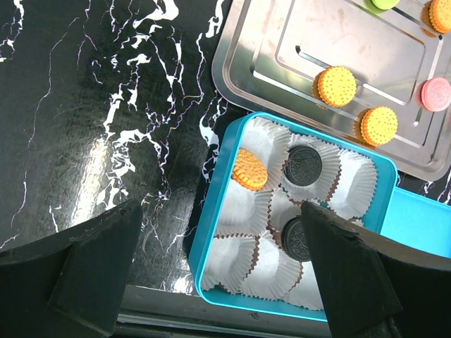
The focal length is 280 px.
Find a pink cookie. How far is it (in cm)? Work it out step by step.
Position in the image: (435, 91)
Endpoints: (436, 77), (436, 110)
Size in pixels = 110 − 77 = 33 px
Physical size ≈ 4.4 cm
Distance = focal length × physical size / size in pixels = 280 × 4.4 / 33 = 37.3 cm
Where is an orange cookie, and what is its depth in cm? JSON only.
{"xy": [249, 172], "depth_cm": 27.7}
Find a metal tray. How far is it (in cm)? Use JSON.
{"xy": [276, 45], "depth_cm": 30.9}
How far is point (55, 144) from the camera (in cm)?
26.0
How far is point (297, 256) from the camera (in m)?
0.285
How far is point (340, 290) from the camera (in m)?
0.102
